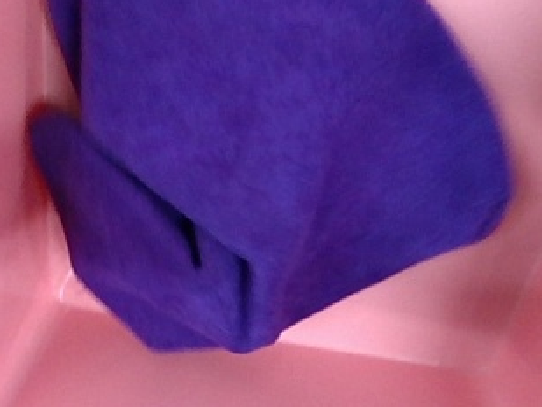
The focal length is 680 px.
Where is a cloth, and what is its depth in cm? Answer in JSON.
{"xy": [283, 139], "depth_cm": 24.4}
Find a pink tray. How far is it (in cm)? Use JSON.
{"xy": [493, 393], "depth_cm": 32.8}
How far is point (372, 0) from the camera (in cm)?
23.1
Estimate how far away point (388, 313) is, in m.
0.331
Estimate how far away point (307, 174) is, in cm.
24.7
